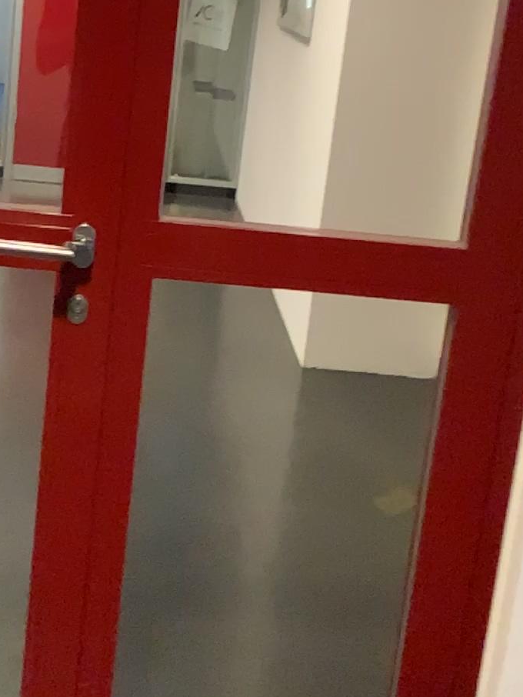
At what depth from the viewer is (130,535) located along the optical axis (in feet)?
10.8

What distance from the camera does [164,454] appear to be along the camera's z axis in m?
3.85

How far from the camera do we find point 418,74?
4.54 metres

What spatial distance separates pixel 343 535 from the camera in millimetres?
3449

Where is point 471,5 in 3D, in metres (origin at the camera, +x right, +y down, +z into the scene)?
(0.77, -1.26, 4.51)

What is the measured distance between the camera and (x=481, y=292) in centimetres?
194

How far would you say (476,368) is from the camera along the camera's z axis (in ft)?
6.47

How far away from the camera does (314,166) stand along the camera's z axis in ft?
15.2

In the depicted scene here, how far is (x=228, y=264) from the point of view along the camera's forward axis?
1.90m

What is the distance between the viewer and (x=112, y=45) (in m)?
1.76

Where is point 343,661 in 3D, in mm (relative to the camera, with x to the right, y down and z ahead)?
(179, 691, 2812)

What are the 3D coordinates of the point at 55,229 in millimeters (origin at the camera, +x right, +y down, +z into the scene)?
(-317, -182, 1869)
